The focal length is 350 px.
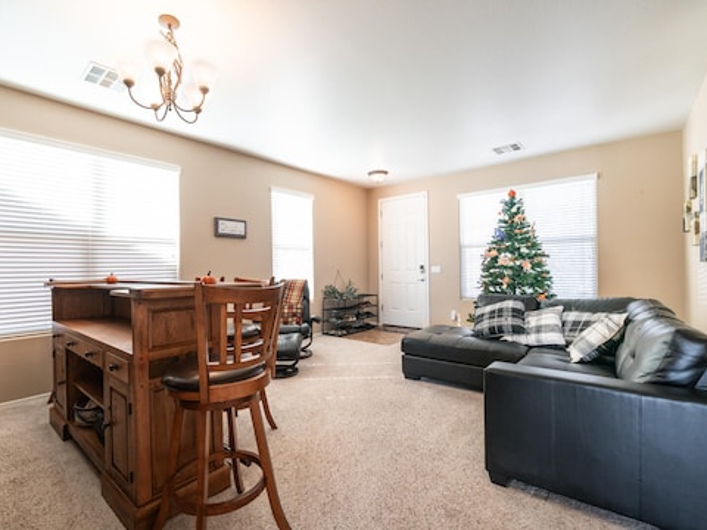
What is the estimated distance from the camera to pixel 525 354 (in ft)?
10.1

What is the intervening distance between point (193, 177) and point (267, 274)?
1641mm

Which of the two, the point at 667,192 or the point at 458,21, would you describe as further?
the point at 667,192

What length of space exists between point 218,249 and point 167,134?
145cm

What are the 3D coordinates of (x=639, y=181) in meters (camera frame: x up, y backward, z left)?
(1.03, -4.64, -3.50)

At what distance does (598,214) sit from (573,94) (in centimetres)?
209

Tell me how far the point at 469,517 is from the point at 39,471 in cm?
235

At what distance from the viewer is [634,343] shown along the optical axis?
7.07 ft

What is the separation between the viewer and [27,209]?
113 inches

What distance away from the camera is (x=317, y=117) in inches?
142

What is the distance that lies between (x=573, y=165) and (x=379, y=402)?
4.25 meters

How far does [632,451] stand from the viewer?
1.63 metres

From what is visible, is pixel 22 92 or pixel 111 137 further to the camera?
pixel 111 137

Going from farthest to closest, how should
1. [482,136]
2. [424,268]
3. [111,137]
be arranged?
[424,268], [482,136], [111,137]

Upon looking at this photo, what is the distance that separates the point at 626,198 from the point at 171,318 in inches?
213

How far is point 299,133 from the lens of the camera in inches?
159

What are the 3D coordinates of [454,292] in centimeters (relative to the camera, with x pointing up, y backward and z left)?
(-45, -596, -163)

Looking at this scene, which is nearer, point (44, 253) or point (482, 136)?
point (44, 253)

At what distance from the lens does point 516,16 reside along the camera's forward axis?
2.29 m

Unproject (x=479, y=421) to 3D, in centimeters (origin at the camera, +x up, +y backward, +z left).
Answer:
(-114, -266, -90)

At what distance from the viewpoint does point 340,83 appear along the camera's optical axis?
9.78 feet

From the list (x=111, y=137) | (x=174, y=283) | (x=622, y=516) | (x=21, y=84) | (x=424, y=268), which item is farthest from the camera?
(x=424, y=268)

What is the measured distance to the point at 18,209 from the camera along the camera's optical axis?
2.83 m
